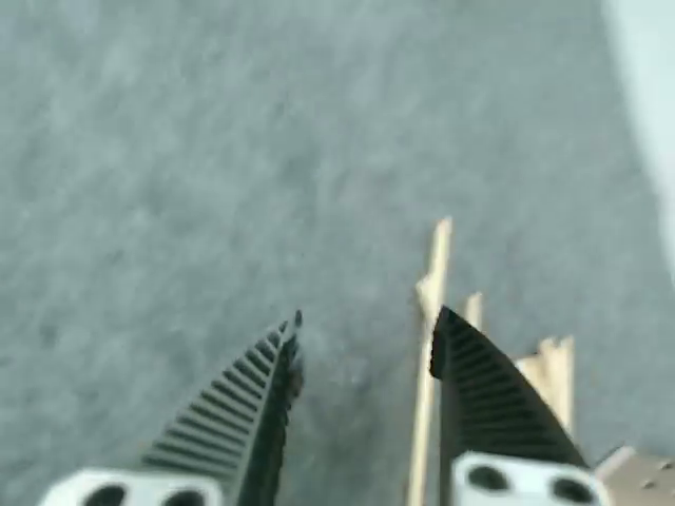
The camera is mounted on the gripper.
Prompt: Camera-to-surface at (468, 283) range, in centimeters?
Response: 24.2

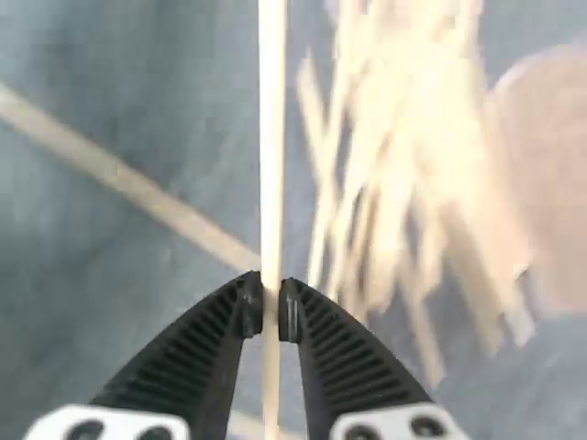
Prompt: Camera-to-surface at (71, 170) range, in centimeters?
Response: 20.8

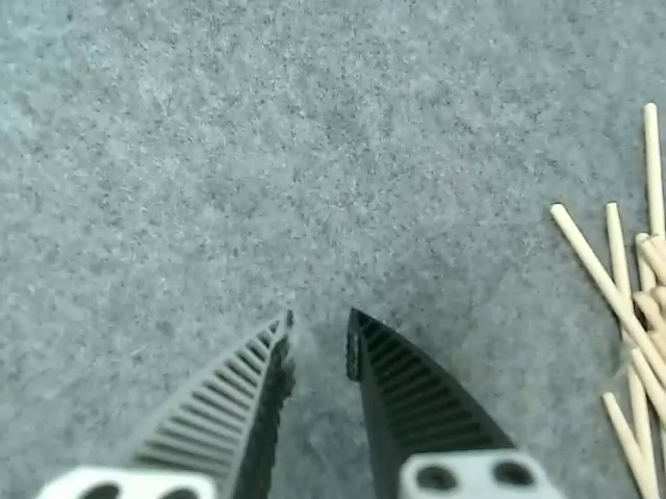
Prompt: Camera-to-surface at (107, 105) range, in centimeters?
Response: 16.3

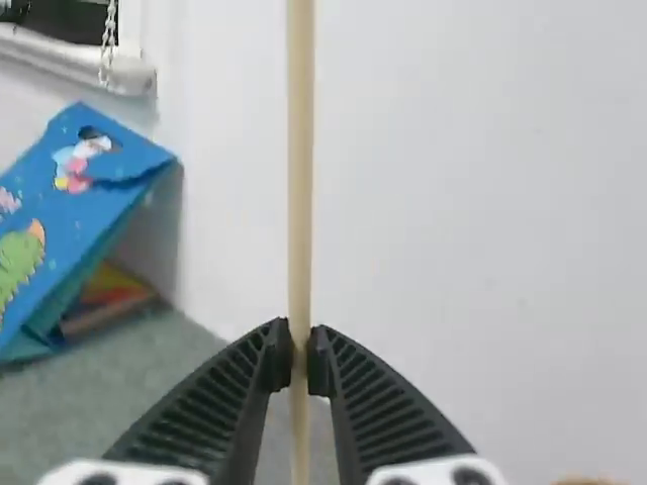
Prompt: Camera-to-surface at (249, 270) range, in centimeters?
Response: 49.0

